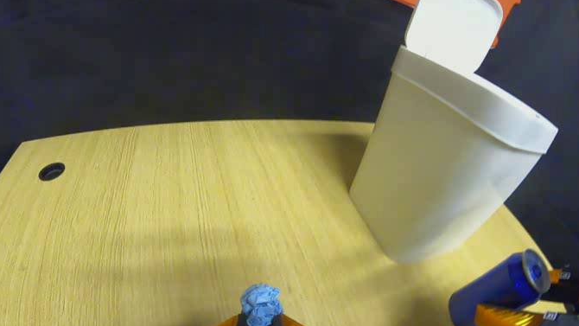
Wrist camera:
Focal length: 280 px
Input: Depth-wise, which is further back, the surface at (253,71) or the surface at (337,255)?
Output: The surface at (253,71)
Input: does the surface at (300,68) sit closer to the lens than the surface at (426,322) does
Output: No
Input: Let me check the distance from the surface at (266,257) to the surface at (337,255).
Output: Approx. 88 millimeters
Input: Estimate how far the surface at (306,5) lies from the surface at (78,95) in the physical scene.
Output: Approx. 415 millimeters
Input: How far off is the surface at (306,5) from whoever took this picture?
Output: Approx. 386 millimeters
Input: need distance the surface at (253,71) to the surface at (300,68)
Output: Approx. 86 millimeters
